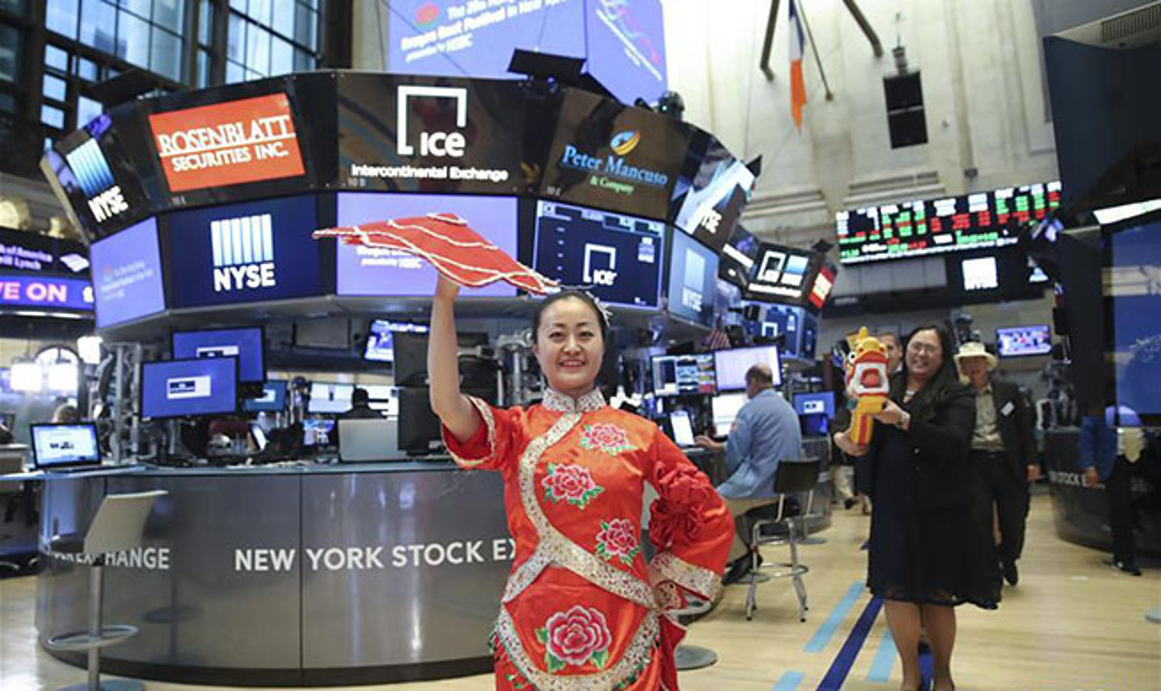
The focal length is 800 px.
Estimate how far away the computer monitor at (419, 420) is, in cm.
439.8
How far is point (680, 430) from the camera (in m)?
8.242
